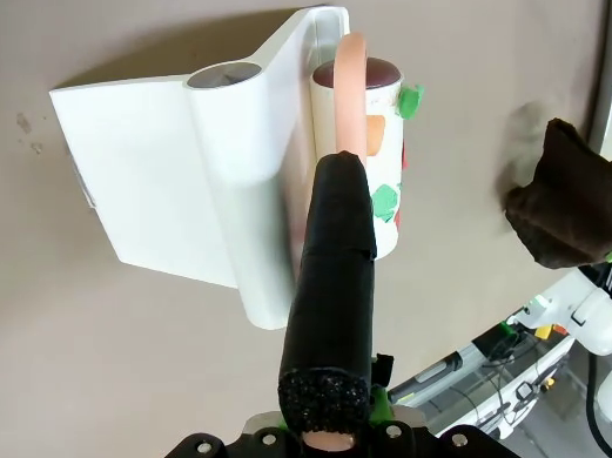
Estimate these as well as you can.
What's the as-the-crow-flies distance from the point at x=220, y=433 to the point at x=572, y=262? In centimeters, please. Approximately 36.6 centimeters.
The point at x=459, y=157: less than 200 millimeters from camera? No.
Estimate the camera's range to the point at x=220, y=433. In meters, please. It's roughly 0.373 meters from the lens.
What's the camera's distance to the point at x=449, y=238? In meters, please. About 0.364 meters.
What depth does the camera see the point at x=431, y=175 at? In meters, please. It's roughly 0.308 meters from the lens.
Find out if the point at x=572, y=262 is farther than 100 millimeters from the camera Yes.
